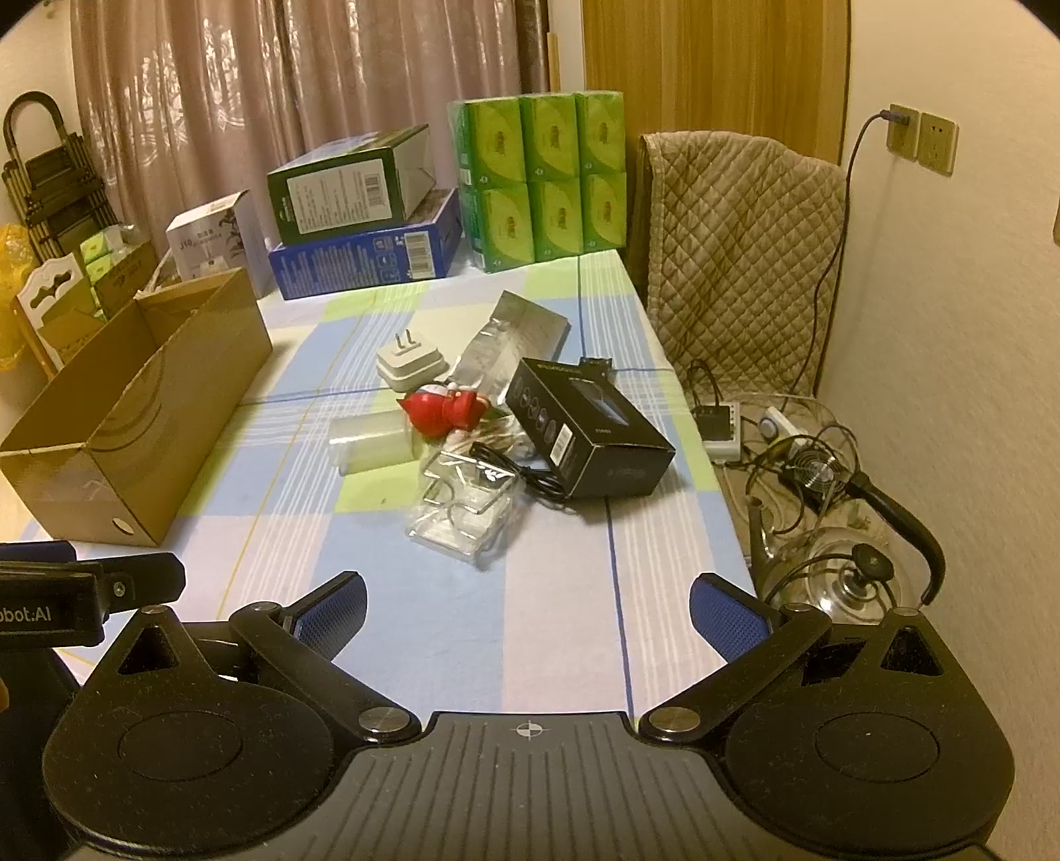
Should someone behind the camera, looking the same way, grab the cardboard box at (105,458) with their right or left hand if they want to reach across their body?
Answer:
right
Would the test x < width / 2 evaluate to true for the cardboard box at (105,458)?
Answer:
yes
